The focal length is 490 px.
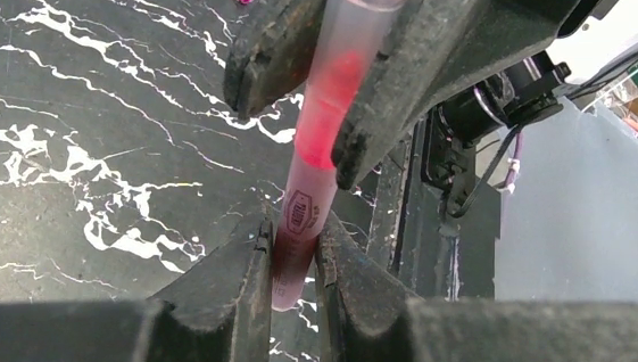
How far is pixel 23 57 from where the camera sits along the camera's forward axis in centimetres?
33.1

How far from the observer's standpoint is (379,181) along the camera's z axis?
1.573 ft

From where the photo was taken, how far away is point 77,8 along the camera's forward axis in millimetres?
370

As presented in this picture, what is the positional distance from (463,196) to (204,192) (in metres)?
0.288

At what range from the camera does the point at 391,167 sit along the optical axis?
1.634 feet

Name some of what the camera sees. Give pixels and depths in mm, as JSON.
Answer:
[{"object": "pale translucent pen", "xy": [320, 121], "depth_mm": 86}]

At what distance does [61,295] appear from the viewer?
0.951 feet

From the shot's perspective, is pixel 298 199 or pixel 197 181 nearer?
pixel 298 199

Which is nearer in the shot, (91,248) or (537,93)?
(91,248)

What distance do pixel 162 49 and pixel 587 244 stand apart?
56.9 centimetres

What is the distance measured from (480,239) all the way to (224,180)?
0.289 m

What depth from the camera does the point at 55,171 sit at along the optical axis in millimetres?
315

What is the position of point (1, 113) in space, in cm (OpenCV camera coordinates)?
(-20.7, -4.4, 30.9)

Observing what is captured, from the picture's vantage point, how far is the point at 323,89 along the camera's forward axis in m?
0.079

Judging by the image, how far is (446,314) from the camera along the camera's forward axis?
0.034 metres

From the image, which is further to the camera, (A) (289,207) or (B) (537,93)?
(B) (537,93)

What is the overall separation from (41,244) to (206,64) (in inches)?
7.88

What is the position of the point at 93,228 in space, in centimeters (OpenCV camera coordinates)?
(-14.6, 3.0, 31.5)
